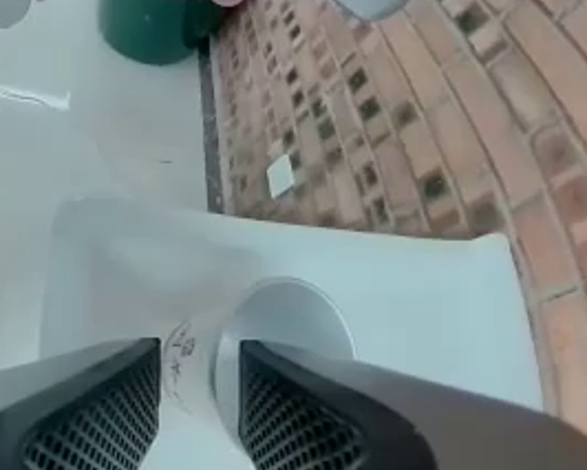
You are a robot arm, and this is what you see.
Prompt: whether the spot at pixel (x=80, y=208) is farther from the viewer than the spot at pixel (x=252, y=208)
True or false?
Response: false

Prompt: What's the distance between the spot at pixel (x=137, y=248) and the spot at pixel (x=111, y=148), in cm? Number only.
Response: 101.2

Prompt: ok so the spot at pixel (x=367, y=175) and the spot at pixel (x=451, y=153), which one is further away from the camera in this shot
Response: spot at pixel (x=367, y=175)

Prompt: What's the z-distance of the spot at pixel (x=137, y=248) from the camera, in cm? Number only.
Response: 18.1

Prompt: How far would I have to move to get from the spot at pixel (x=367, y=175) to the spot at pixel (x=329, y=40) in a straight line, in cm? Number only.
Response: 35.6

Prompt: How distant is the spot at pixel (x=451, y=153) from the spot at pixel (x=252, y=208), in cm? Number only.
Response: 58.2

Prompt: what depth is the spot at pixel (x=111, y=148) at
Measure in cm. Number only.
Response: 99.1

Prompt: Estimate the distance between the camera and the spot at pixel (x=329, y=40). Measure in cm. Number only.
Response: 72.8

